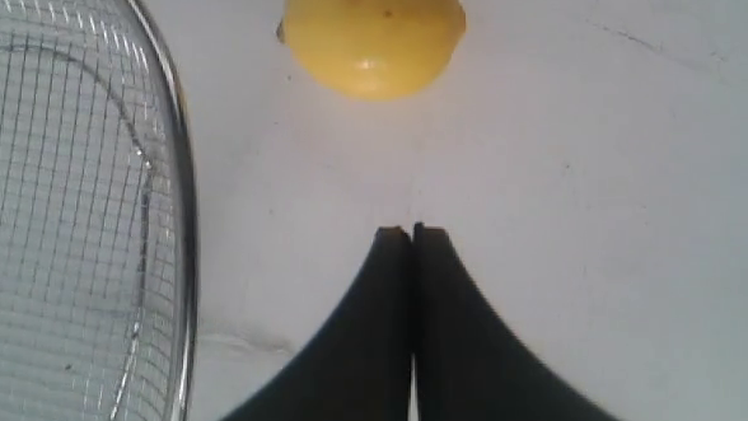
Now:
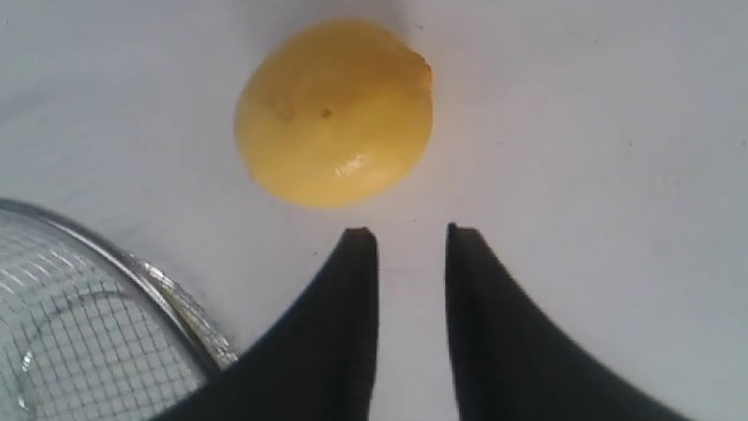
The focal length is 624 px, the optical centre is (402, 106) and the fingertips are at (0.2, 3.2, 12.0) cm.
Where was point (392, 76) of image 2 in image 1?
[445, 16]
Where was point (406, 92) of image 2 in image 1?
[447, 34]
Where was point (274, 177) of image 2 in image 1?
[305, 40]
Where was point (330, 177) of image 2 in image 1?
[348, 65]
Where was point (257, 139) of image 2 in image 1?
[311, 5]
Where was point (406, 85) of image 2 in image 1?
[450, 29]
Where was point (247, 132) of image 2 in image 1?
out of view
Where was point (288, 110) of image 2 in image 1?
out of view
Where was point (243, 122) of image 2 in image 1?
out of view
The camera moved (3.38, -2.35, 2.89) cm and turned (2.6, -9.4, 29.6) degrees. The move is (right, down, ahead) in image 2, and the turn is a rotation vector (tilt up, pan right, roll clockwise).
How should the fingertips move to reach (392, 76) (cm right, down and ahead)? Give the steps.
Same point in image 1: (445, 16)
Lens distortion: small
Without the rotation = (445, 16) rotated by (-2.6, 9.4, -29.6) degrees = (501, 6)
Disparity in x = 501 - 392 = 109 px
Pixels from centre = 501 - 402 = 99 px
Depth = (focal length × move right - pixels from centre × move ahead) / disparity = (624 × 3.38 - 99 × 2.89) / 109 = (2109.12 - 286.11) / 109 = 1823.01 / 109 = 16.7 cm
Right of the camera = (x - centre x) × depth / focal length = (392 - 402) × 16.7 / 624 = -0.3 cm
Down from the camera = (y - centre y) × depth / focal length = (76 - 106) × 16.7 / 624 = -0.8 cm
From the fingertips = (right, down, depth) - fingertips = (-0.3, -0.8, 16.7) - (0.2, 3.2, 12.0) = (-0.5, -4.0, 4.7) cm
If I closed now, would that point be between the fingertips? no
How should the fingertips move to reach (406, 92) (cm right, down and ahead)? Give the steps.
Same point in image 1: (447, 34)
Lens distortion: small
Without the rotation = (447, 34) rotated by (-2.6, 9.4, -29.6) degrees = (512, 21)
Disparity in x = 512 - 406 = 106 px
Pixels from centre = 512 - 402 = 110 px
Depth = (focal length × move right - pixels from centre × move ahead) / disparity = (624 × 3.38 - 110 × 2.89) / 106 = (2109.12 - 317.9) / 106 = 1791.22 / 106 = 16.9 cm
Right of the camera = (x - centre x) × depth / focal length = (406 - 402) × 16.9 / 624 = 0.1 cm
Down from the camera = (y - centre y) × depth / focal length = (92 - 106) × 16.9 / 624 = -0.4 cm
From the fingertips = (right, down, depth) - fingertips = (0.1, -0.4, 16.9) - (0.2, 3.2, 12.0) = (-0.1, -3.6, 4.9) cm
If I closed now, would that point be between the fingertips? no
